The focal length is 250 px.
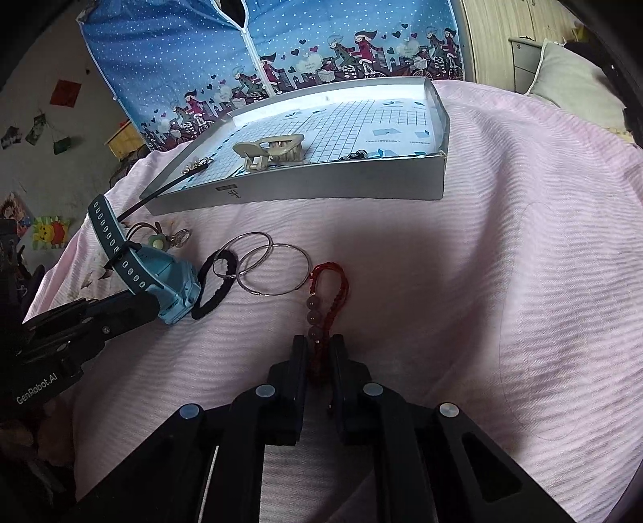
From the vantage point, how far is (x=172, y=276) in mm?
147

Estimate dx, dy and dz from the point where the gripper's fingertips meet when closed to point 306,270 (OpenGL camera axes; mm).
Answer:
(-8, 42, -8)

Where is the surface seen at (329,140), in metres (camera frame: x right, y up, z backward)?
(0.012, 0.141, -0.222)

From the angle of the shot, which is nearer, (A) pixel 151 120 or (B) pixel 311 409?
(B) pixel 311 409

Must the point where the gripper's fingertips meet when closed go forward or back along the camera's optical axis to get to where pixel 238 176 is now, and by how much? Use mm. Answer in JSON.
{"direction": "forward", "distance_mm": 41}

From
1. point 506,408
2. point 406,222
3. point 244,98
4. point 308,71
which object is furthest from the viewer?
point 244,98

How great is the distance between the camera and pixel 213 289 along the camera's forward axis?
152 millimetres

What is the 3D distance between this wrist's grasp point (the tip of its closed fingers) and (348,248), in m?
0.057

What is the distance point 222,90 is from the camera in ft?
2.353

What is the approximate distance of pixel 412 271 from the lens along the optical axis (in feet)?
0.386

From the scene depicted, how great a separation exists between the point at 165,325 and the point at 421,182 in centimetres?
19.2

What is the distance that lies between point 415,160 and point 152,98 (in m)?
1.254

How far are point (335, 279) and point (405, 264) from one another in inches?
1.47

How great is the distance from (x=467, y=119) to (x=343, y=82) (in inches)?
7.69

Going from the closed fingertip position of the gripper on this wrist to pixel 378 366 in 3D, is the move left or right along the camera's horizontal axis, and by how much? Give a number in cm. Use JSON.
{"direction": "right", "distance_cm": 2.4}

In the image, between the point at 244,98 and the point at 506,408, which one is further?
the point at 244,98

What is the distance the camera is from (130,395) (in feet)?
0.379

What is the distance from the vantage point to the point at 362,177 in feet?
0.470

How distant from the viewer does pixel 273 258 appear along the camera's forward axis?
151 mm

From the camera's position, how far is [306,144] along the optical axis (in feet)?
0.751

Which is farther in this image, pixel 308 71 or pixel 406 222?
pixel 308 71

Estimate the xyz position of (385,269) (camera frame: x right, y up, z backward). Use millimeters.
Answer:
(35, 5, -123)

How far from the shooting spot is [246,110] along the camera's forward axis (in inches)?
13.72

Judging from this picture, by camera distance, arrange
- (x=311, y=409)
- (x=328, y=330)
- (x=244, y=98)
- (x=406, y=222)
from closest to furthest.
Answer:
(x=311, y=409)
(x=328, y=330)
(x=406, y=222)
(x=244, y=98)

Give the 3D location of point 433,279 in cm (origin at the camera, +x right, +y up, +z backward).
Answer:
(5.6, 0.0, -11.1)

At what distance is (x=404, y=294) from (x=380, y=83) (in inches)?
12.51
